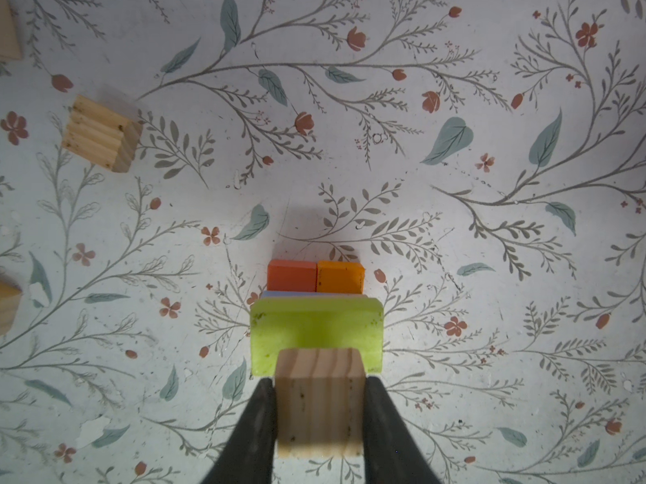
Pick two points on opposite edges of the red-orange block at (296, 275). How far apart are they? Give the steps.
True span ≈ 3.0 cm
Endpoints: (267, 275), (317, 276)
Apparent span = √((317 − 267)² + (276 − 275)²) = 50 px
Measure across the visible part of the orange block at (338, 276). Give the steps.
True span ≈ 2.9 cm
Endpoints: (317, 276), (364, 278)
Apparent span = √((364 − 317)² + (278 − 276)²) = 47 px
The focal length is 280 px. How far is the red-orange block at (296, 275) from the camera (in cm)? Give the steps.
Distance = focal length × true span / apparent span = 280 × 3.0 / 50 = 16.8 cm
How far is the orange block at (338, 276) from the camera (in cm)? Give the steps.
Distance = focal length × true span / apparent span = 280 × 2.9 / 47 = 17.3 cm
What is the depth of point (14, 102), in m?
0.16
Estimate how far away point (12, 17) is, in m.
0.16
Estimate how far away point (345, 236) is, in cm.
17.8
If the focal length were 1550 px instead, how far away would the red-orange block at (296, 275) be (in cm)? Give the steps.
Distance = focal length × true span / apparent span = 1550 × 3.0 / 50 = 93.0 cm
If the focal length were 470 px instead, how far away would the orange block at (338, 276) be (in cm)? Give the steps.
Distance = focal length × true span / apparent span = 470 × 2.9 / 47 = 29.0 cm
